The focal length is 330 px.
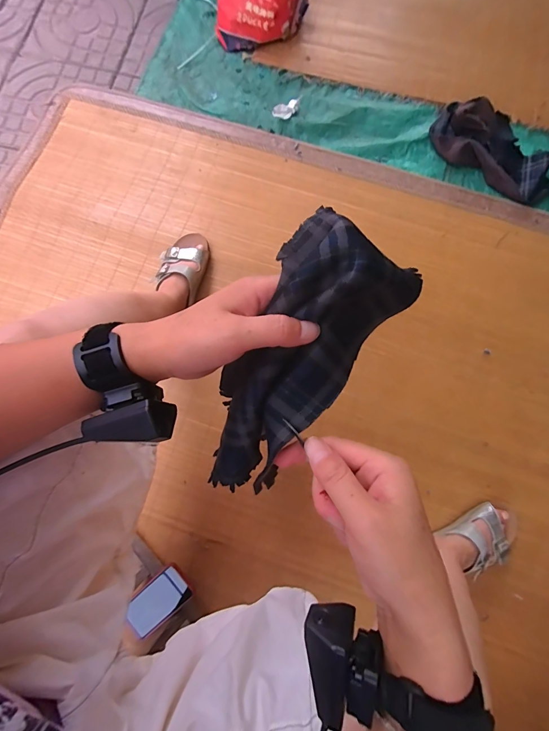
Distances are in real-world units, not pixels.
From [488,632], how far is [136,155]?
143.6 cm

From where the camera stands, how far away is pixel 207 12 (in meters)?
1.081

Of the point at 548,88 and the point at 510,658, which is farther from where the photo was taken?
the point at 548,88

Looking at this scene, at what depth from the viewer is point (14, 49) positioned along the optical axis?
3.366 ft

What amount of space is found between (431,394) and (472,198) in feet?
1.807

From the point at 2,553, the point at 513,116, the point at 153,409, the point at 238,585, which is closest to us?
the point at 153,409

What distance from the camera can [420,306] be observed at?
86.5 centimetres

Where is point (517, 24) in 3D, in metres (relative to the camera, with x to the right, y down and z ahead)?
(0.773, -1.083, 1.090)

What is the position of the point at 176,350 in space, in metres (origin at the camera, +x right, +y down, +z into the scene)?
(-0.067, -0.010, 0.228)

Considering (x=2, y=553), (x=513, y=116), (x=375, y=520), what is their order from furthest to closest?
1. (x=513, y=116)
2. (x=2, y=553)
3. (x=375, y=520)

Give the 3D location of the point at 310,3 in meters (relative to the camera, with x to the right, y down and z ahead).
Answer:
(0.111, -1.106, 1.045)

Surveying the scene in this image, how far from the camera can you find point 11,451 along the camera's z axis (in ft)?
0.925

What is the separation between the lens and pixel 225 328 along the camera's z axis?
8.54 inches

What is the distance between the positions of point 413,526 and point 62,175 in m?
1.148

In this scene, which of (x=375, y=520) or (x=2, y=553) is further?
(x=2, y=553)

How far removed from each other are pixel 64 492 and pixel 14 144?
110.3cm

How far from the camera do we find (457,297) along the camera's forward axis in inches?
34.06

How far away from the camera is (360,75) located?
1011 millimetres

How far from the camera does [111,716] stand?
34.6 cm

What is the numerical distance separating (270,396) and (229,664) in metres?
0.333

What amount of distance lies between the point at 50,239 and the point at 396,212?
0.909 metres

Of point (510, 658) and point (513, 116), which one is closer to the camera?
point (510, 658)

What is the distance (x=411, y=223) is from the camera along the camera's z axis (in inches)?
34.59
